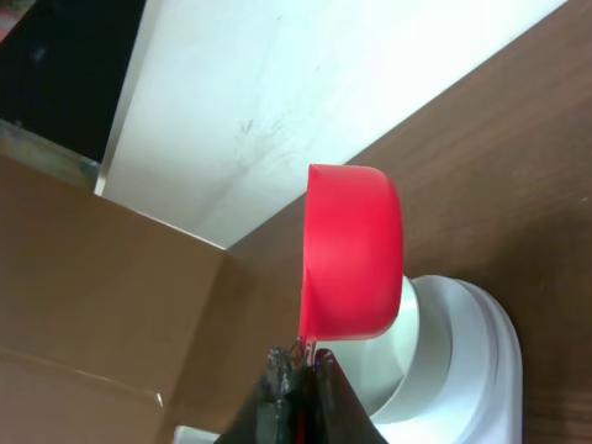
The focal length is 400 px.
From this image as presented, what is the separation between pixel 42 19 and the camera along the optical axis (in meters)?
0.861

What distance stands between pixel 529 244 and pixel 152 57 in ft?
1.919

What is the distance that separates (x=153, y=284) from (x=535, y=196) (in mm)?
927

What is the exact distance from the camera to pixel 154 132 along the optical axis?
2.570 ft

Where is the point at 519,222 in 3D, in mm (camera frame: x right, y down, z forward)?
(188, 1, 329)

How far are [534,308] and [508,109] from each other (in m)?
0.221

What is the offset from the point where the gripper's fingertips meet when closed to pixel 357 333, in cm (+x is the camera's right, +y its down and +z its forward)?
(1.2, -0.8, 0.2)

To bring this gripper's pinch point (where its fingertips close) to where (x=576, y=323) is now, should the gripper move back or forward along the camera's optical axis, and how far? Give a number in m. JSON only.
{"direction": "forward", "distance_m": 0.160}

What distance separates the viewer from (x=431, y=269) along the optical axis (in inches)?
15.61

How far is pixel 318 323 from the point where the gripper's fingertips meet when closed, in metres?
0.011

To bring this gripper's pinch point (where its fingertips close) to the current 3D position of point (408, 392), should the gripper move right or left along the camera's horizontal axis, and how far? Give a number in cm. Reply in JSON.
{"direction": "right", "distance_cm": 7.0}

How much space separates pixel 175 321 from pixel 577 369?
93.8 centimetres

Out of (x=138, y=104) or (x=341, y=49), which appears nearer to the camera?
(x=341, y=49)

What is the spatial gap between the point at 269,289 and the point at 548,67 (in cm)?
54.0

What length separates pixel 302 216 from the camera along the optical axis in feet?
2.505

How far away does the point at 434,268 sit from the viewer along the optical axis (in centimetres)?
39.4

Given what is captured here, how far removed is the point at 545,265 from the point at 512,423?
0.383ft

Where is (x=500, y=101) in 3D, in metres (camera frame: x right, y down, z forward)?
(0.220, -0.130, 0.422)

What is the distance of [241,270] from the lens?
944 mm

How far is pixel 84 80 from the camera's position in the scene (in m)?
0.932

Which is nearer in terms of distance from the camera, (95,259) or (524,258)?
(524,258)

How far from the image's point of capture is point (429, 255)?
1.338 ft

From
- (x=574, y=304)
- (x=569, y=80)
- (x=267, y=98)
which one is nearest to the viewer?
(x=574, y=304)

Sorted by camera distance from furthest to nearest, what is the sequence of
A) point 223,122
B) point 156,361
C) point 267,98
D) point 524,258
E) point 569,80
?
point 156,361, point 223,122, point 267,98, point 569,80, point 524,258

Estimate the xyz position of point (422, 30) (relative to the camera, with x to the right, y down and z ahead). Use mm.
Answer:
(151, -229, 472)

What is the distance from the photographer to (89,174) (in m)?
1.096

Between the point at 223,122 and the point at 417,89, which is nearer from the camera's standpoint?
the point at 417,89
